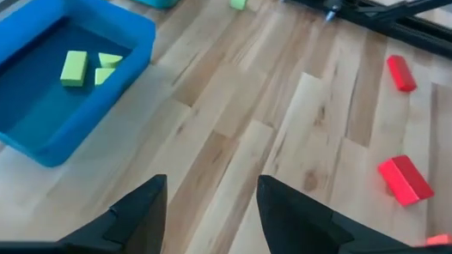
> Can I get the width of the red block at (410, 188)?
4.0 centimeters.
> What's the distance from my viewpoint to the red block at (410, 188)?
35.8 centimeters.
